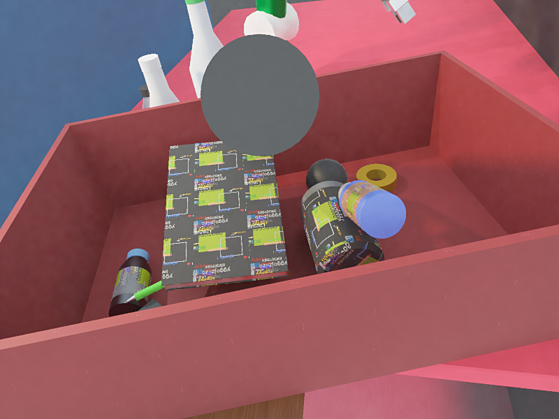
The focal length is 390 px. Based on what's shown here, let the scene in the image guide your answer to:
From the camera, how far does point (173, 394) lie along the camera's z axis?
1.205 feet

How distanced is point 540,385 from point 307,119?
36.3 cm

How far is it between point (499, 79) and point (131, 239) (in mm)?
851

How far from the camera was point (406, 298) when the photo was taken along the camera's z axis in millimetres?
323

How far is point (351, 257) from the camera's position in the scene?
17.60 inches

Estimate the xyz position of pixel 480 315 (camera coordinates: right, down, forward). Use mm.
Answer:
(186, 98, 357)

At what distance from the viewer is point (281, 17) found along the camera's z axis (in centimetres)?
87.5

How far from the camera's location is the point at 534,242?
301 mm

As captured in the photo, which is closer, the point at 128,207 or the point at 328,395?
the point at 128,207

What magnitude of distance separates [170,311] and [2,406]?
18.9 cm

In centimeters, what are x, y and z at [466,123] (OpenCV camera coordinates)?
(27.5, -12.7, 57.0)

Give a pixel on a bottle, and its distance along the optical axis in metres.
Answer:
[372,208], 0.373 metres

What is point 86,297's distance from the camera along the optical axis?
0.535m

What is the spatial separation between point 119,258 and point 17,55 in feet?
1.833

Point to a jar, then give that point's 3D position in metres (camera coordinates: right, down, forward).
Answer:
(335, 232), at (0.066, 0.027, 0.458)

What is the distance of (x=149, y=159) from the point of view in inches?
25.35

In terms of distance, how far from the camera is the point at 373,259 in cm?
45.5

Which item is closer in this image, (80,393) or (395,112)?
(80,393)

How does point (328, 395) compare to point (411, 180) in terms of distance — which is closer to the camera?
point (411, 180)
